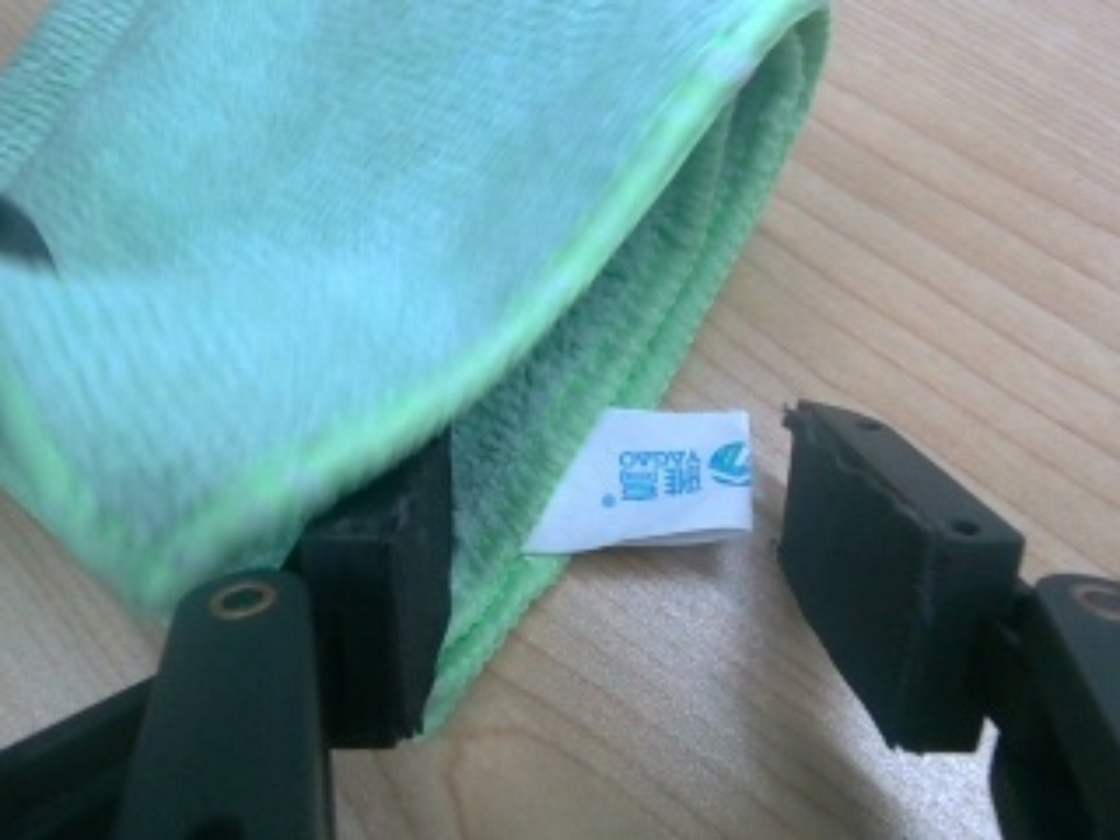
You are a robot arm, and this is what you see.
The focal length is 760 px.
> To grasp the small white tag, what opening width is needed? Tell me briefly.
The small white tag has a width of 2.4 cm.
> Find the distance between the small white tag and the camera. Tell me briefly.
The camera is separated from the small white tag by 9.8 cm.
